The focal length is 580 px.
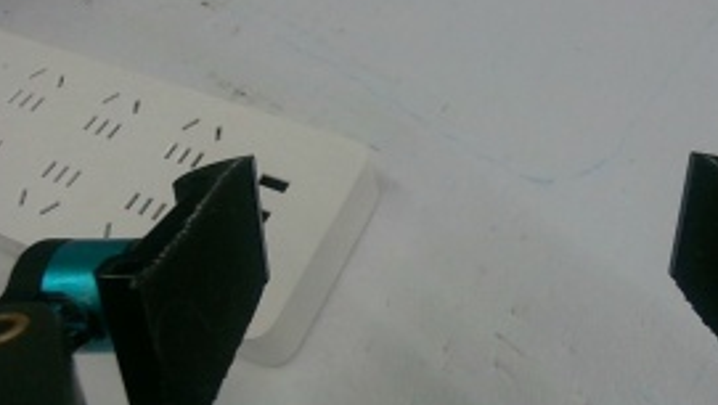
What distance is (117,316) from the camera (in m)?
0.075

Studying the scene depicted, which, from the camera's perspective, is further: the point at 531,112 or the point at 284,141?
the point at 531,112

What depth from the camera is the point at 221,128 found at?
240 millimetres

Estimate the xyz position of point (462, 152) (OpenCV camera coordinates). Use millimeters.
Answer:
(46, -22, 252)

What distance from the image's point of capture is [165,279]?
0.259ft

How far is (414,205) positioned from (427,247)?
21 mm

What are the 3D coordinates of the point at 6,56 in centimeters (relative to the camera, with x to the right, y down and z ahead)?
(-15.9, -6.6, 28.3)

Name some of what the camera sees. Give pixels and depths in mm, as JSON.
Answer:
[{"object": "white power strip", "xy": [62, 144], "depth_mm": 248}]

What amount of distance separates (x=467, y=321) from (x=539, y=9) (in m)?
0.176

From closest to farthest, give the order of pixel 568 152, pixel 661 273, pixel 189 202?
pixel 189 202, pixel 661 273, pixel 568 152

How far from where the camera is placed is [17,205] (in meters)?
0.234

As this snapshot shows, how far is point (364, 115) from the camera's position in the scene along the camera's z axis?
272 mm

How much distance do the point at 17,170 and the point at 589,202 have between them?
23.0cm

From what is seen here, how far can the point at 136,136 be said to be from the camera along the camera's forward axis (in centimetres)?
24.5

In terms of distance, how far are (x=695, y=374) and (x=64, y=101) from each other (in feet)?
0.893

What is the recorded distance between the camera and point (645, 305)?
20.1 cm

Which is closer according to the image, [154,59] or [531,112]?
[531,112]

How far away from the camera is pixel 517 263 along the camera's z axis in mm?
219
